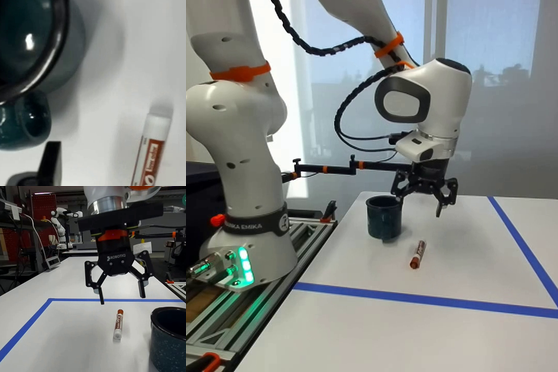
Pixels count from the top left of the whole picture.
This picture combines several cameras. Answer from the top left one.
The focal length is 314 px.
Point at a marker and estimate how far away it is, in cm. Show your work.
Position in the image: (148, 172)
Edges: (136, 161), (159, 166)
Size in pixels = √((159 - 136)² + (166 - 161)²) = 24 px
True size ≈ 1.8 cm
Distance = focal length · true size / size in pixels = 314 · 1.8 / 24 = 23.6 cm
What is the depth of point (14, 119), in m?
0.19
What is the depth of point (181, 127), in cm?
24.8
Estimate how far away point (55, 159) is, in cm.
13.5
